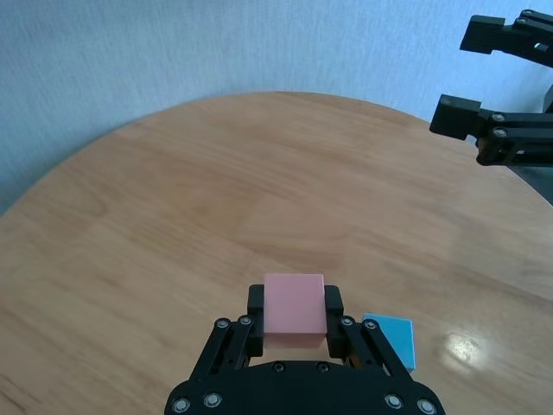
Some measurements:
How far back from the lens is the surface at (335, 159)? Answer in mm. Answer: Depth: 411 mm.
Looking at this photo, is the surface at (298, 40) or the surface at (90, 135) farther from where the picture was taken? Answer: It would be the surface at (298, 40).
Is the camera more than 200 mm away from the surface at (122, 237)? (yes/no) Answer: yes
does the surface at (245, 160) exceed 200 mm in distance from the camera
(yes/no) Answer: yes
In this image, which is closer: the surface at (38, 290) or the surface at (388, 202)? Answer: The surface at (38, 290), I think.
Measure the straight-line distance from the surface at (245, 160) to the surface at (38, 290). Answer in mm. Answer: About 248 mm, straight-line.
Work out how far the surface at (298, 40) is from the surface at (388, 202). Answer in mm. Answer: Looks like 331 mm.
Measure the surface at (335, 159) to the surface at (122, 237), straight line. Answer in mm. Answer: Looks like 254 mm.
